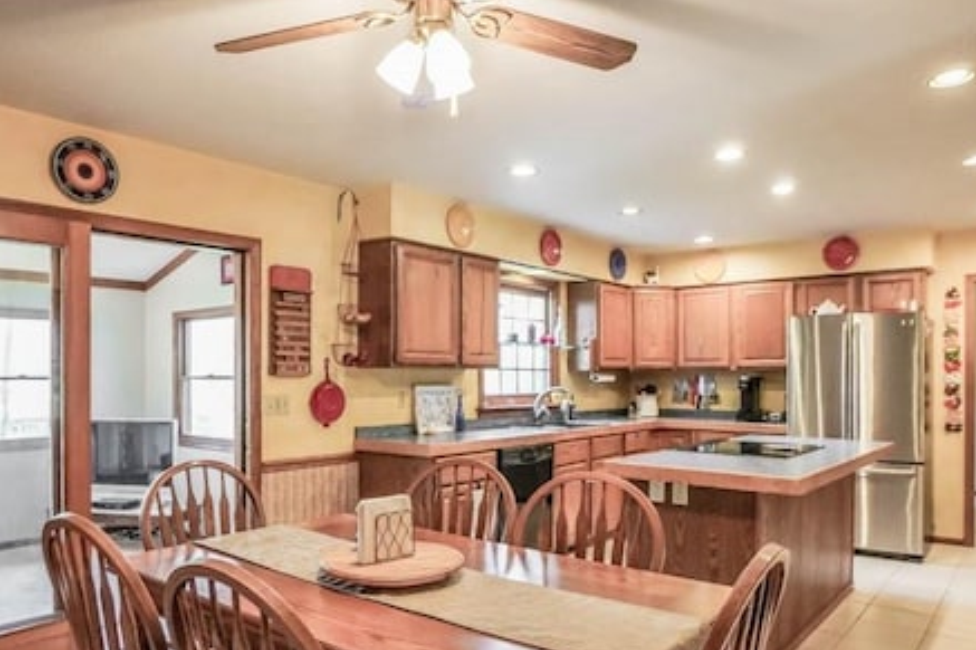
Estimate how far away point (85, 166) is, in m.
3.234
